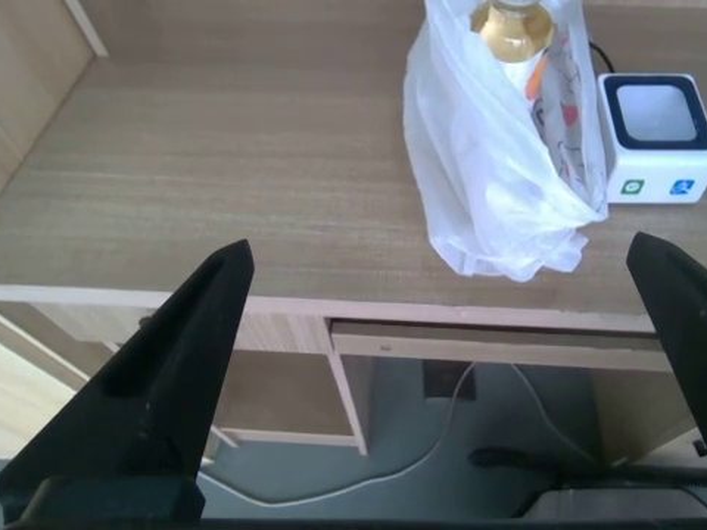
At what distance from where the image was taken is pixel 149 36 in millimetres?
616

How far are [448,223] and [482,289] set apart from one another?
61mm

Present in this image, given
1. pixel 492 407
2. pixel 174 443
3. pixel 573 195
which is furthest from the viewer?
pixel 492 407

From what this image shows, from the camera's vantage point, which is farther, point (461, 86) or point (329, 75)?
point (329, 75)

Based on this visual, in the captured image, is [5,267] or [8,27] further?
[8,27]

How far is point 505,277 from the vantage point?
0.39 meters

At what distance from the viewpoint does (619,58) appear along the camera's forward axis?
55.5 cm

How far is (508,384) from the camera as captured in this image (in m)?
1.01

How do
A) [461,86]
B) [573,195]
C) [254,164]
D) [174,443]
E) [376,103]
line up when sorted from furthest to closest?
[376,103]
[254,164]
[461,86]
[573,195]
[174,443]

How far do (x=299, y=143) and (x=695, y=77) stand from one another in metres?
0.45

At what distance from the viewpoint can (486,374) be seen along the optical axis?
40.66 inches

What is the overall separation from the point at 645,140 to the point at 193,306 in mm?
418

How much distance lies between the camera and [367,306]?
386mm

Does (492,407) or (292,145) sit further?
(492,407)

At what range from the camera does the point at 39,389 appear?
599 millimetres

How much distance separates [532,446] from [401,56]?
0.77m

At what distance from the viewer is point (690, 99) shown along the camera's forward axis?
1.347 ft

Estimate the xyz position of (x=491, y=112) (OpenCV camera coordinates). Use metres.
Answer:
(0.090, -0.100, 0.317)

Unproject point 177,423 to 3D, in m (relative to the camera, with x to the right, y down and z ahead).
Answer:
(-0.031, 0.028, 0.088)

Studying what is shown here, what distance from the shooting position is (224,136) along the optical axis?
1.654 ft

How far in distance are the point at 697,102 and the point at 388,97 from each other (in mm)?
293

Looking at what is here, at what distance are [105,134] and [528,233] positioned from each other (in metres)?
0.43

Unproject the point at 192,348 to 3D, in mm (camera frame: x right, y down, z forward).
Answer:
(-30, 16, 94)
